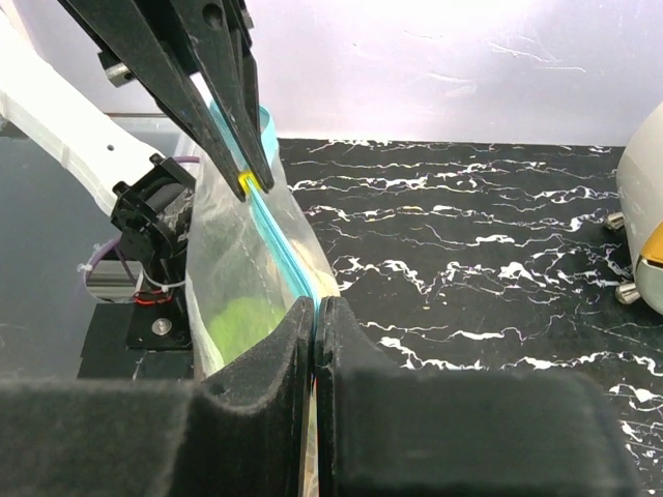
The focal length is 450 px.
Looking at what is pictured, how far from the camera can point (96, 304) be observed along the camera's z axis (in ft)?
1.627

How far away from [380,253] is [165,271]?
25.2 centimetres

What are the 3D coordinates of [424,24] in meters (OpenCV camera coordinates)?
(0.127, -0.307, 0.613)

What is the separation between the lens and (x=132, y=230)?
40.7 cm

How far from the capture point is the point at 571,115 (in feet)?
2.369

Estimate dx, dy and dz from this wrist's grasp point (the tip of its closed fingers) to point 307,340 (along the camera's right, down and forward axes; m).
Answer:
(-0.002, 0.005, -0.034)

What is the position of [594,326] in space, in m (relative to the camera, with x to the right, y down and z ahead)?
(0.304, 0.091, 0.508)

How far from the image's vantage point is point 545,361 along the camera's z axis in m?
0.477

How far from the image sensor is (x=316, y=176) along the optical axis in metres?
0.647

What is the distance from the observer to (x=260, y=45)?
0.637 meters

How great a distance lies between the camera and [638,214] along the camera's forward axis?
47.8 centimetres

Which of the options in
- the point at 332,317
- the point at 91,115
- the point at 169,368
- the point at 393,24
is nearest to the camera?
the point at 332,317

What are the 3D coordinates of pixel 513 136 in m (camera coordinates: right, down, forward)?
(0.297, -0.183, 0.724)

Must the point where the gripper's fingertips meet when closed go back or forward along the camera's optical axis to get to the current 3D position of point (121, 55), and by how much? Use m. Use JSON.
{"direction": "forward", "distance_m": 0.029}

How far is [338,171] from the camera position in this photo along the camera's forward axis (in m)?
0.655

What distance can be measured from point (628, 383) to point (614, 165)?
38.8 centimetres

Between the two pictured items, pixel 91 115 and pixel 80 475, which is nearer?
pixel 80 475

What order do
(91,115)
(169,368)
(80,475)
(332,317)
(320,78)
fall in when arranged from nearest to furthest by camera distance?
1. (80,475)
2. (332,317)
3. (91,115)
4. (169,368)
5. (320,78)

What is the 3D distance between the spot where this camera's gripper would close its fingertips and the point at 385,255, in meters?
0.417

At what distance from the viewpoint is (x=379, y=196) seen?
2.054ft

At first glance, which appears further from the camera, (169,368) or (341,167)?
(341,167)

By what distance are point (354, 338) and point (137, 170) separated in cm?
37.0

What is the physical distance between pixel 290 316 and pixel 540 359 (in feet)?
1.445

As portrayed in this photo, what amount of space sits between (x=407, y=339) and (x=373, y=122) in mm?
371

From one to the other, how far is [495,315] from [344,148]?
0.336 metres

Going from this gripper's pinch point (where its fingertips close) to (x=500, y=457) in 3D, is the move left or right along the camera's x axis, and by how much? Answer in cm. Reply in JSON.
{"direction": "right", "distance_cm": 1.6}
